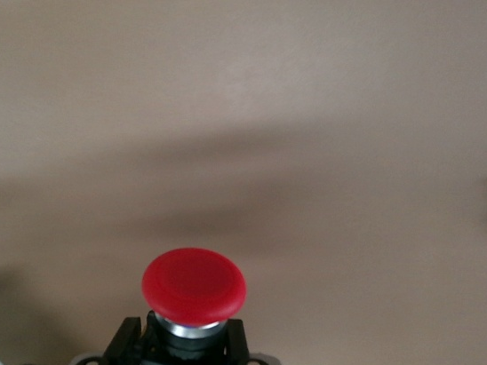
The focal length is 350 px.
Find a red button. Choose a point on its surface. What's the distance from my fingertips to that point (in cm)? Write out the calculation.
Where the fingertips would meet: pixel (184, 339), depth: about 16.4 cm
Red button: pixel (192, 286), depth: about 12.6 cm
Forward = object depth - fingertip depth = 12.6 - 16.4 = -3.8 cm
Right of the fingertips: about 0.5 cm
Down from the fingertips: about -3.3 cm
Straight-line distance = sqrt(forward^2 + right^2 + down^2) = sqrt((-3.8)^2 + 0.5^2 + (-3.3)^2) = 5.1 cm
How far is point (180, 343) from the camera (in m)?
0.129
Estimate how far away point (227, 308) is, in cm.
12.1
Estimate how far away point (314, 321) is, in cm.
44.9
